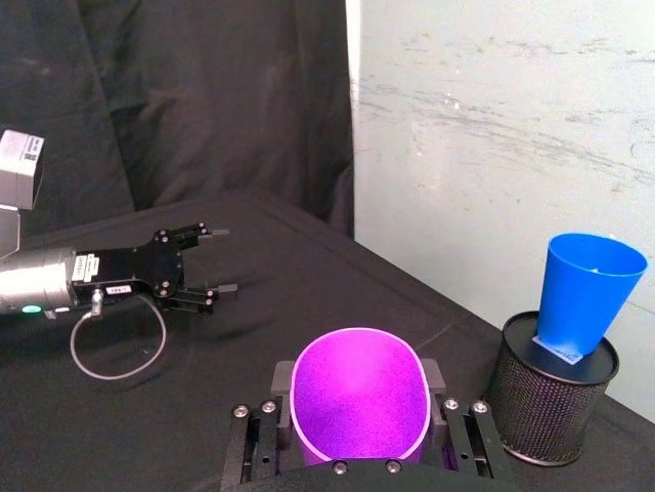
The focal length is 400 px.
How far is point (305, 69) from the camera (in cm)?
86.0
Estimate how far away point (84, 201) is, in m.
0.74
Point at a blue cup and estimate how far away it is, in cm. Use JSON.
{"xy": [571, 286], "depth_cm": 28.3}
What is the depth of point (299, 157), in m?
0.94
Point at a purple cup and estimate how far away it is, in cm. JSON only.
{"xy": [360, 395], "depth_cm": 16.8}
